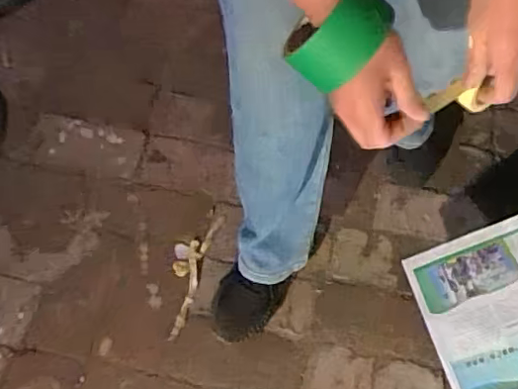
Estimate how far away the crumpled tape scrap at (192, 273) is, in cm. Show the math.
Edges: (217, 205), (168, 336)
Physical size ~ 26.0 cm
Apparent size = sqrt((217 - 168)**2 + (336 - 205)**2) = 140 px
Focal length ~ 560 px
Distance from the camera = focal length * physical size / apparent size = 560 * 26.0 / 140 = 104.0 cm
